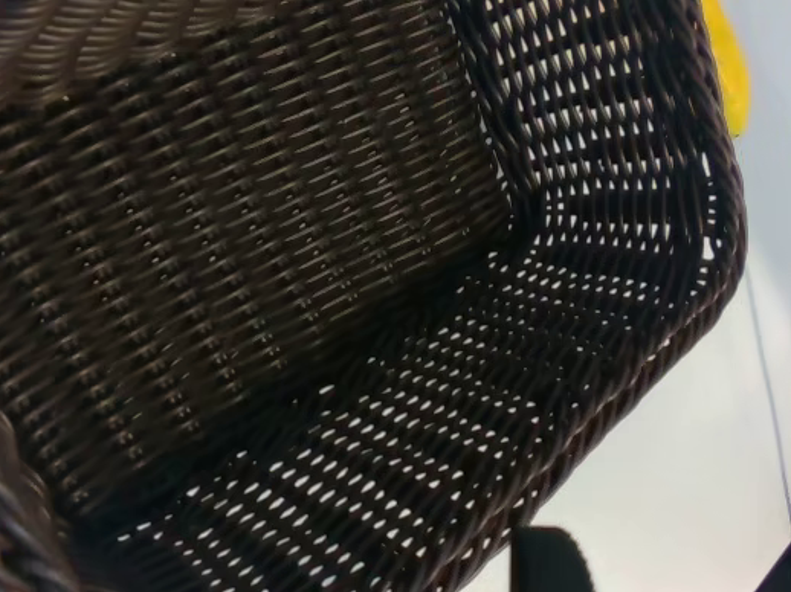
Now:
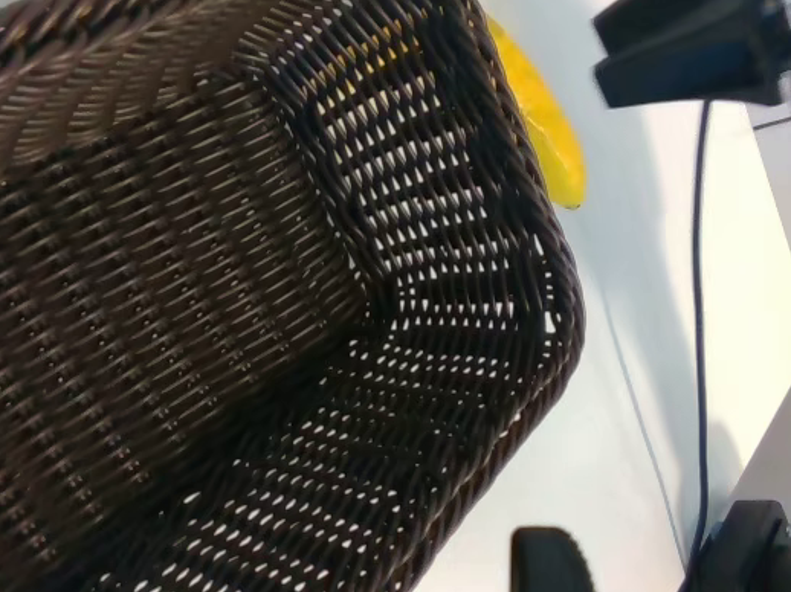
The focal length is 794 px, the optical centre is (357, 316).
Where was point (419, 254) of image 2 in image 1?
[573, 166]
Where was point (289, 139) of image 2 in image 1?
[448, 36]
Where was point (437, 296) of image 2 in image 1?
[587, 213]
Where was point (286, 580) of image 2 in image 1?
[420, 476]
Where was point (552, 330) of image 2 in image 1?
[710, 256]
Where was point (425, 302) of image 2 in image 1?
[573, 219]
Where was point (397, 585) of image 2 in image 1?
[534, 493]
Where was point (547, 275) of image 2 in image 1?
[711, 198]
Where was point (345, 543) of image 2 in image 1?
[482, 448]
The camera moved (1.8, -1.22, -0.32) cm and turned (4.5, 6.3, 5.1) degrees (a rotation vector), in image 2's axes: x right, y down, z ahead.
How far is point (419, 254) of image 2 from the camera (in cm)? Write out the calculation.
Same point in image 1: (573, 166)
Lens distortion: small
With the camera's turn undone = (573, 166) rotated by (-4.5, -6.3, -5.1) degrees = (469, 218)
Disparity in x = 469 - 419 = 50 px
Pixels from centre = 469 - 357 = 112 px
Depth = (focal length * move right - pixels from centre * move ahead) / disparity = (794 * 1.8 - 112 * (-0.32)) / 50 = (1429.2 - (-35.84)) / 50 = 1465.04 / 50 = 29.3 cm
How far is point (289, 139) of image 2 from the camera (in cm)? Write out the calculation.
Same point in image 1: (448, 36)
Lens distortion: small
With the camera's turn undone = (448, 36) rotated by (-4.5, -6.3, -5.1) degrees = (337, 103)
Disparity in x = 337 - 289 = 48 px
Pixels from centre = 337 - 357 = -20 px
Depth = (focal length * move right - pixels from centre * move ahead) / disparity = (794 * 1.8 - (-20) * (-0.32)) / 48 = (1429.2 - 6.4) / 48 = 1422.8 / 48 = 29.6 cm
